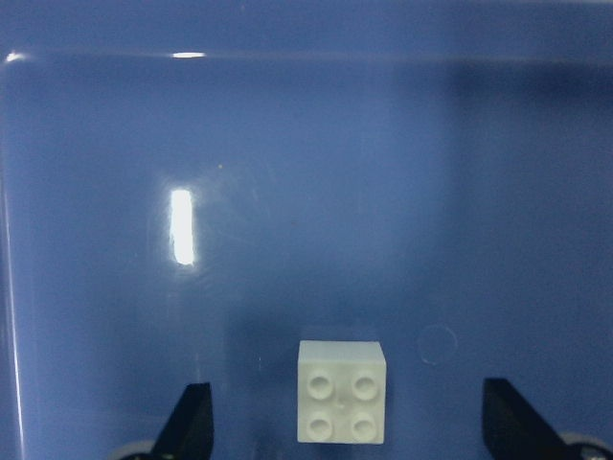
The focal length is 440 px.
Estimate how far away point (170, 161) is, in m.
0.174
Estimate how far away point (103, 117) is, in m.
0.172
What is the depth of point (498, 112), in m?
0.169
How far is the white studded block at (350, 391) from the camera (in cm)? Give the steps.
Real size: about 3.1 cm
Endpoints: (298, 391), (385, 392)
Size in pixels = sqrt((385 - 298)^2 + (392 - 391)^2) = 87 px
Depth = focal length * real size / size in pixels = 440 * 3.1 / 87 = 15.7 cm
